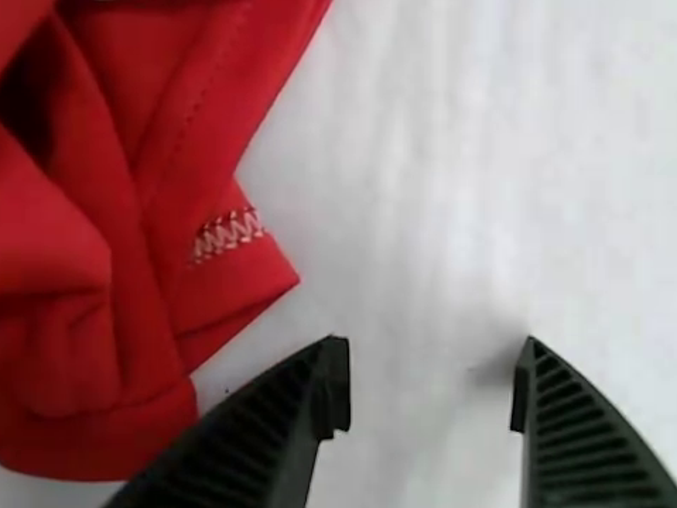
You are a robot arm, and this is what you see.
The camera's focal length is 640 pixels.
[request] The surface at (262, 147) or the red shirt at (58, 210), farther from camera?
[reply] The surface at (262, 147).
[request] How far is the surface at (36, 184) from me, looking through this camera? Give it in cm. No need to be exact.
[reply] 10 centimeters.
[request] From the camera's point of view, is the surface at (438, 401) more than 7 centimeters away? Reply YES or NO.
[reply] YES.
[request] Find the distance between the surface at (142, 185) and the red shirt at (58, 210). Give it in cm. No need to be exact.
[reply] 2 centimeters.
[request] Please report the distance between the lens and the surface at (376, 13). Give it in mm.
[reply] 121 millimeters.
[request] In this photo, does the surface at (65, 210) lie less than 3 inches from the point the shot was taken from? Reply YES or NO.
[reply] NO.
